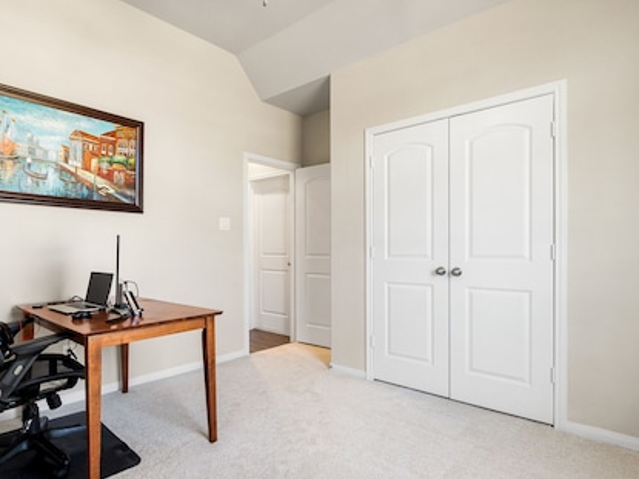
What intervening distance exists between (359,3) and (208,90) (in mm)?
1531

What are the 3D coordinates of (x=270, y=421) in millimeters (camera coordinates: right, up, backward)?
(-333, -1178, -2419)

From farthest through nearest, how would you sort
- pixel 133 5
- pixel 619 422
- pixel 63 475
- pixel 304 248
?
pixel 304 248, pixel 133 5, pixel 619 422, pixel 63 475

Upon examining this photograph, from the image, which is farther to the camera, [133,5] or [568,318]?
[133,5]

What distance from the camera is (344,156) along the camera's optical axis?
11.6ft

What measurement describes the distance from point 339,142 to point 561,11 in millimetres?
1710

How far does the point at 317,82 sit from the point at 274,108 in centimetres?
76

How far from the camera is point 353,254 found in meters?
3.47

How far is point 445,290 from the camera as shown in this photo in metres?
2.97

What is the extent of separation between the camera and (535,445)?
90.1 inches

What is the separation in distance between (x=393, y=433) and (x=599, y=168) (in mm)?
1970

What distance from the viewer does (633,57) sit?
2367 millimetres

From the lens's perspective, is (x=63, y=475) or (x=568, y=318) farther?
(x=568, y=318)

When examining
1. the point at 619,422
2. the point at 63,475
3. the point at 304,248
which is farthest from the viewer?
the point at 304,248

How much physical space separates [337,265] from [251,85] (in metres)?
2.14

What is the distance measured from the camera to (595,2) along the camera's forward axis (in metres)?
2.48

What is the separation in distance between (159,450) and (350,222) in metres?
2.28

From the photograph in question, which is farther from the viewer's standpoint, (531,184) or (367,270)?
(367,270)

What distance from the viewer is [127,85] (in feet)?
9.95

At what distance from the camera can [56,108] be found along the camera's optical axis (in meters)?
2.58

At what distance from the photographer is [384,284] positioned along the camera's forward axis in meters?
3.28

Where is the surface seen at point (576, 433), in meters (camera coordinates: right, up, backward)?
(1.52, -1.18, -2.45)

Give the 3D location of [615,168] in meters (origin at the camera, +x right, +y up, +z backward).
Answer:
(1.65, 0.39, -2.39)
